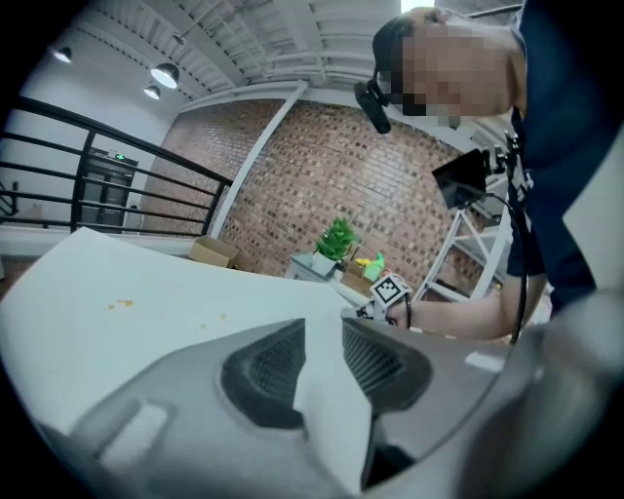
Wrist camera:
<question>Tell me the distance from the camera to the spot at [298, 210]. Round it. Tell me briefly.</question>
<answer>It's roughly 1.4 meters from the lens.</answer>
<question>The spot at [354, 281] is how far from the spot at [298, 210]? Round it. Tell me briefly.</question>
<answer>My estimate is 0.9 meters.</answer>
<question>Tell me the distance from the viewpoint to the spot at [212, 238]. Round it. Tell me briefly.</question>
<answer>That's 1.4 meters.</answer>
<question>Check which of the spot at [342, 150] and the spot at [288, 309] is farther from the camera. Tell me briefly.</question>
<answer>The spot at [342, 150] is further.</answer>
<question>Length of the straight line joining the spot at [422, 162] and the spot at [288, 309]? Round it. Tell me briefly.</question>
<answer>Close to 1.6 meters.</answer>
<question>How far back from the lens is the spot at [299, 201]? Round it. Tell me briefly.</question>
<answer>About 1.4 meters.</answer>
